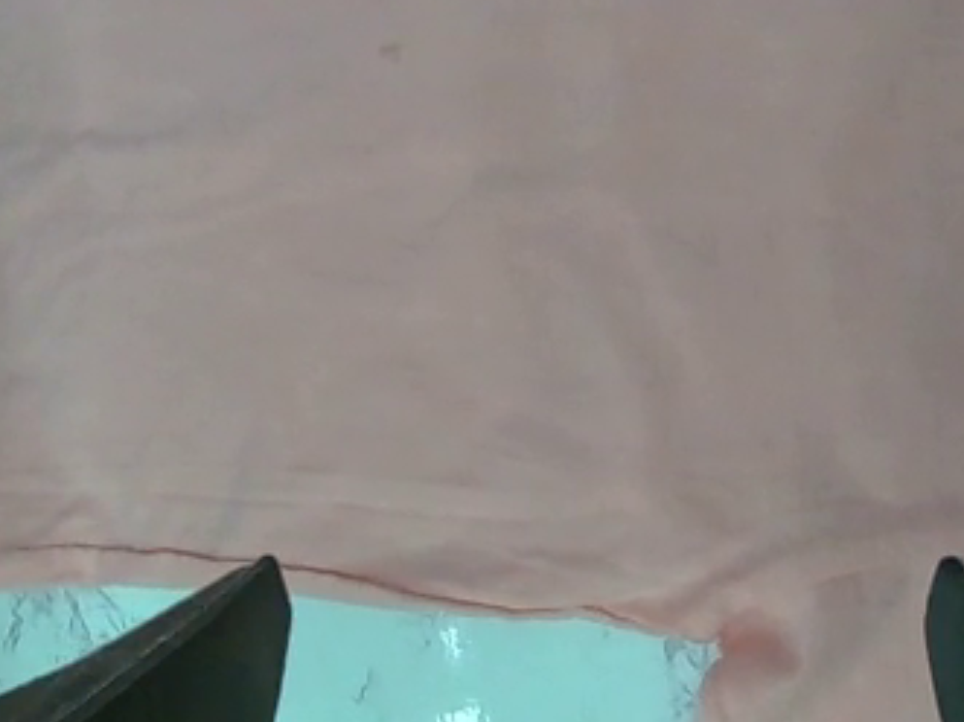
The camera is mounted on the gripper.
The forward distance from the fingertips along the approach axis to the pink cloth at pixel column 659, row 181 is twelve centimetres.
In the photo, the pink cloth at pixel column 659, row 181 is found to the right of the gripper.
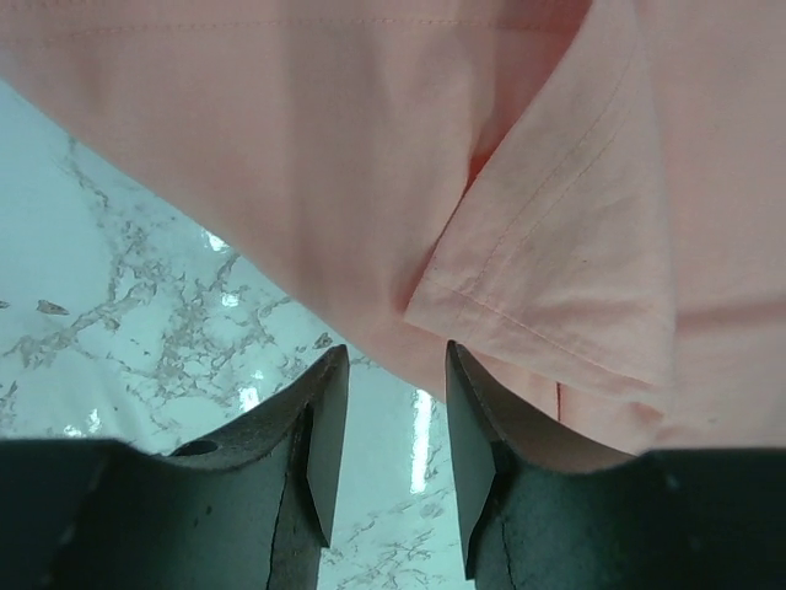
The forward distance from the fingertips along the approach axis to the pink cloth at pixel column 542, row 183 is four centimetres.
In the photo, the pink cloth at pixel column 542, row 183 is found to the right of the gripper.
